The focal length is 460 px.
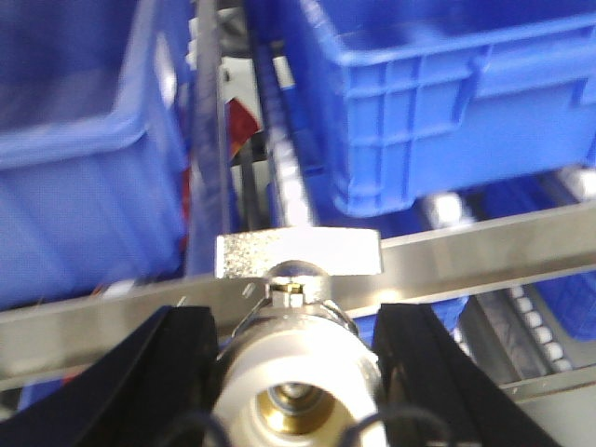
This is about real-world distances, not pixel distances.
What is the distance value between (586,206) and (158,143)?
0.408m

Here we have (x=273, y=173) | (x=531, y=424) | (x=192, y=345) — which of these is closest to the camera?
(x=531, y=424)

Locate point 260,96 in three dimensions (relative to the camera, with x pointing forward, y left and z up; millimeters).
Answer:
(666, 38, 155)

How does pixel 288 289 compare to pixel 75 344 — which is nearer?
pixel 288 289

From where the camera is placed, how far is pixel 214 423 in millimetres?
91

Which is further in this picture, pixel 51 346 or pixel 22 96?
pixel 22 96

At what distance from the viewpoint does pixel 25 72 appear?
2.220 feet

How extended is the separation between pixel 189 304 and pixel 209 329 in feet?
1.053

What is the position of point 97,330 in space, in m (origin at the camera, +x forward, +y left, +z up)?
(0.420, 0.172, -0.115)

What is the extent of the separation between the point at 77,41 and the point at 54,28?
3.2cm

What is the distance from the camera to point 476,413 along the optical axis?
0.073m

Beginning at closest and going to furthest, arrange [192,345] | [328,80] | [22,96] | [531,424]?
[531,424], [192,345], [328,80], [22,96]

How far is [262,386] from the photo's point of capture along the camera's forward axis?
0.306 ft

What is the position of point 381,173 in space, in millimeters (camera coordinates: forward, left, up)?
(412, -85, 27)

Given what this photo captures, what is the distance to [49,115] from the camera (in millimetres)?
622

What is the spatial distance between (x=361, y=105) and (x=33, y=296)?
1.031 feet

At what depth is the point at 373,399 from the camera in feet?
0.309

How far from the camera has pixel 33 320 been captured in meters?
0.415

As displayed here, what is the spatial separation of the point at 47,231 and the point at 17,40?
1.406 feet

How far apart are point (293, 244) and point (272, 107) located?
1.667ft

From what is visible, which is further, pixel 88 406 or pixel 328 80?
pixel 328 80

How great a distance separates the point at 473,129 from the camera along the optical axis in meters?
0.401

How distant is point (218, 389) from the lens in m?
0.102
